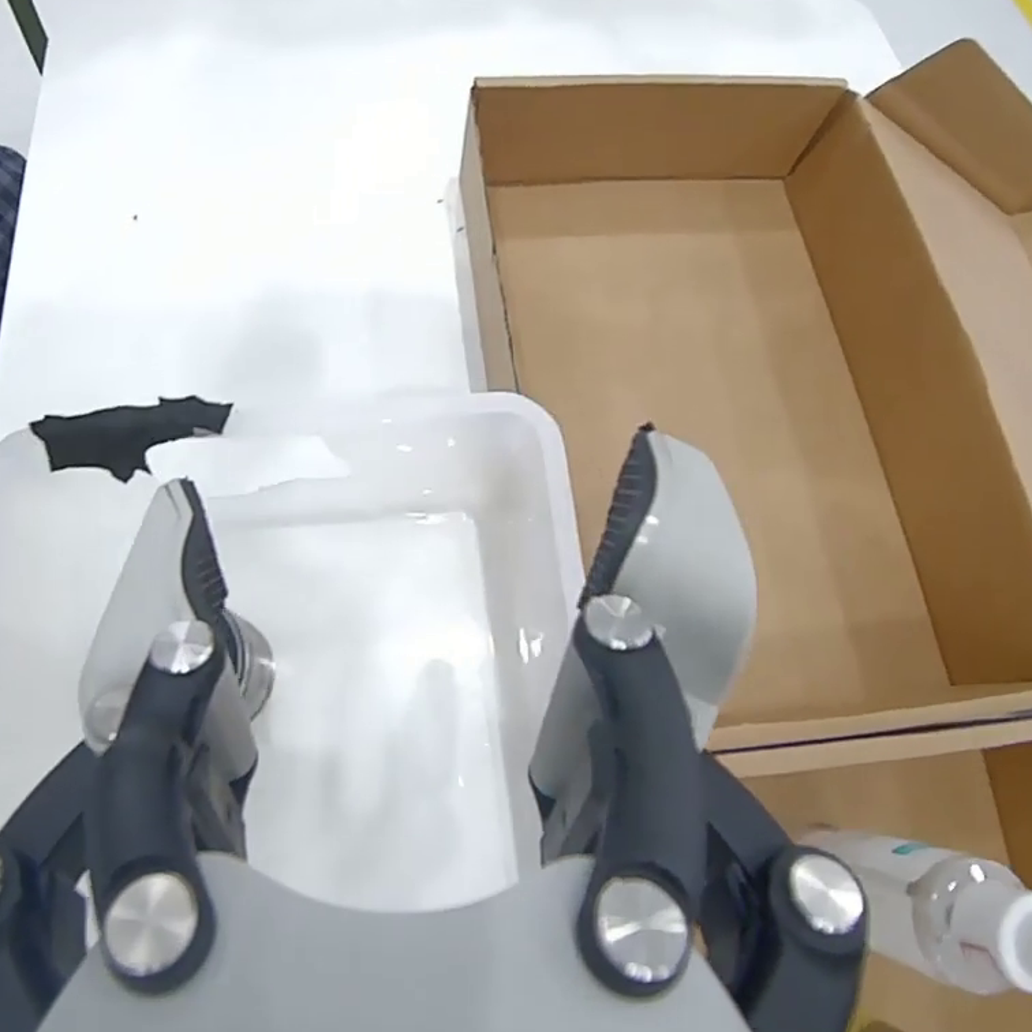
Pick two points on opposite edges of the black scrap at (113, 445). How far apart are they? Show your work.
Actual size ≈ 6.3 cm
Opposite edges: (47, 455), (222, 430)
Size in the image = √((222 − 47)² + (455 − 430)²) = 177 px
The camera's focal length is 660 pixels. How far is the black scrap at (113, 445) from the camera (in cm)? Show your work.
Distance from the camera = focal length × actual size ÷ size in the image = 660 × 6.3 ÷ 177 = 23.5 cm
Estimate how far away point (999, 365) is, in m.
0.293
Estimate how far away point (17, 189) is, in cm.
55.2
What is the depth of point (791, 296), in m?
0.367
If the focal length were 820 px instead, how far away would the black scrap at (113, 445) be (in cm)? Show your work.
Distance from the camera = focal length × actual size ÷ size in the image = 820 × 6.3 ÷ 177 = 29.2 cm
